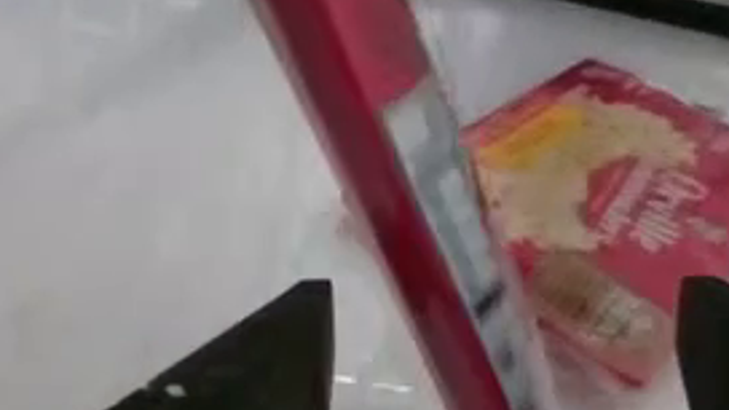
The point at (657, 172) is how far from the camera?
30.3 centimeters.
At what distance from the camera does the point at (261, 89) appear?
32.2 centimeters.
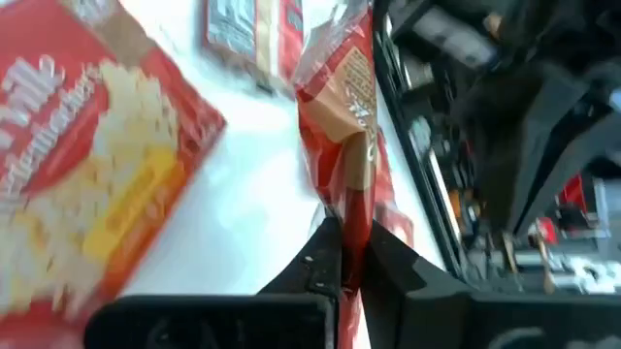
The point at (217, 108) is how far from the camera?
21.3 centimeters.
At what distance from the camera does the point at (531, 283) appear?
293.9 centimeters.
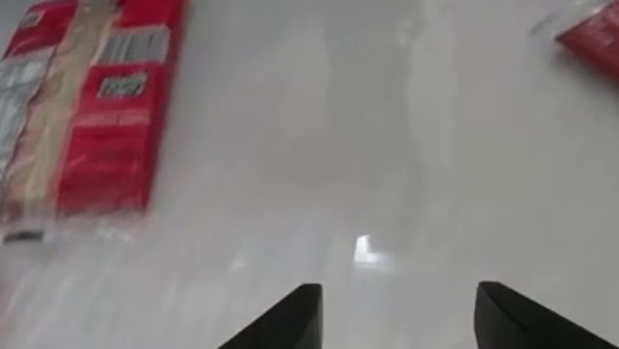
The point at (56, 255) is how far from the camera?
23.4 centimeters.
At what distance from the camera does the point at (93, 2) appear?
32.8 centimeters.
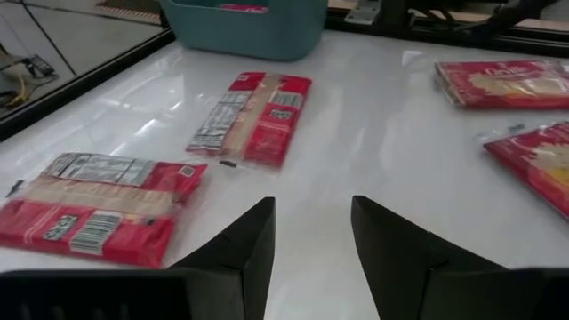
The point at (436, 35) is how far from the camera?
46.3 centimeters.
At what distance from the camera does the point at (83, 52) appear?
255.0 centimeters.
